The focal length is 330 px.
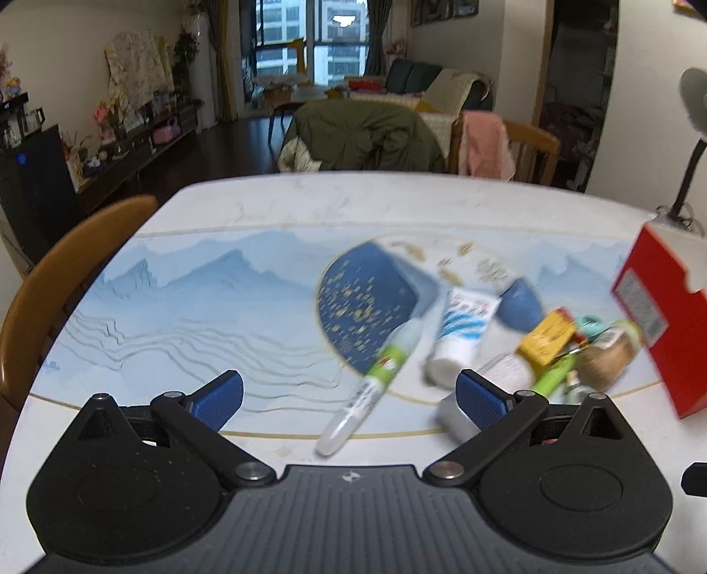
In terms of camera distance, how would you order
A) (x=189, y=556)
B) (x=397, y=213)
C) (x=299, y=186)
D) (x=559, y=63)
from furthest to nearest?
1. (x=559, y=63)
2. (x=299, y=186)
3. (x=397, y=213)
4. (x=189, y=556)

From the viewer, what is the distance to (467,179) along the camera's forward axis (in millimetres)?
584

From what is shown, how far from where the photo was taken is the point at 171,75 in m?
2.932

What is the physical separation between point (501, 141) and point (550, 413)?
3.984 feet

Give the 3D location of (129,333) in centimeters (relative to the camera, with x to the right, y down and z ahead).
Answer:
(-23.4, 4.1, 29.3)

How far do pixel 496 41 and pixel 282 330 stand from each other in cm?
225.4

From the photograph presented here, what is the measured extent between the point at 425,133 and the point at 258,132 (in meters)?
3.131

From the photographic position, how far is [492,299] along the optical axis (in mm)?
321

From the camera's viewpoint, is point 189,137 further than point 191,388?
Yes

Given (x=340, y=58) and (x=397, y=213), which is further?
(x=340, y=58)

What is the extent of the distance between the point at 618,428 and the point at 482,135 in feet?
3.868

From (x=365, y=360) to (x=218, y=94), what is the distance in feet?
16.077

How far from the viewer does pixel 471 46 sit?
6.022 ft

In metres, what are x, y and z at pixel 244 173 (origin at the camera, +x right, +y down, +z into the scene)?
(-0.893, -1.021, 2.560)

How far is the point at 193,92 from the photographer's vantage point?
3459 millimetres

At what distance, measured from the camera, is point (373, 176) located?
22.65 inches

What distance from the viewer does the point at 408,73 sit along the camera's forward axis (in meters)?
2.945

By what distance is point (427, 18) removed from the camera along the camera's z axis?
8.464 feet

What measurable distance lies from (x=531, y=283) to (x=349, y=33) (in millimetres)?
4884

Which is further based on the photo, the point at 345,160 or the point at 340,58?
the point at 340,58

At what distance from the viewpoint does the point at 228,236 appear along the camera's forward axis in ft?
1.397

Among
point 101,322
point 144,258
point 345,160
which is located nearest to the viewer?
point 101,322

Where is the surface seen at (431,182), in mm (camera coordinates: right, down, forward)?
(148, -203, 564)
